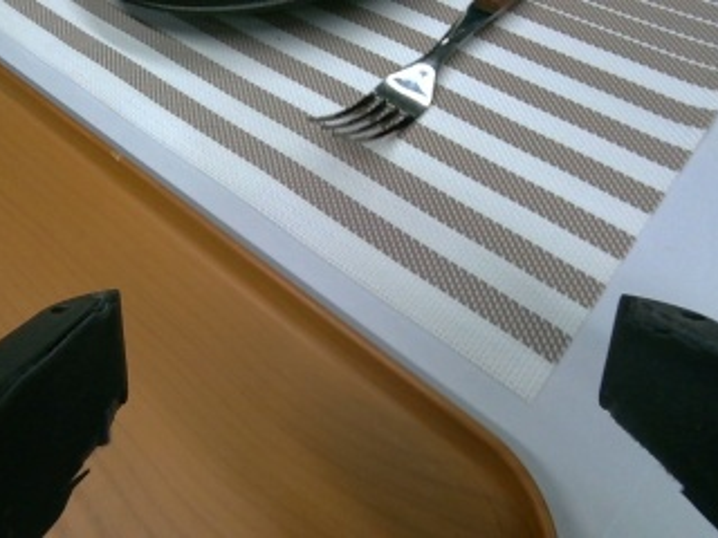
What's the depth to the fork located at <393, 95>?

About 0.205 m.

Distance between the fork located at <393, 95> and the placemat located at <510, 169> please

~0.057 m

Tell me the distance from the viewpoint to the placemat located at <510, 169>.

Looks like 0.189 m.

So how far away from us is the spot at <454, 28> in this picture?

0.220 m.

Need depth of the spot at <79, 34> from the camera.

The depth is 0.231 m.

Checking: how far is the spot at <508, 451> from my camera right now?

Roughly 0.130 m from the viewpoint.

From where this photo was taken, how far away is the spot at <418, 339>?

It's 0.159 m away.

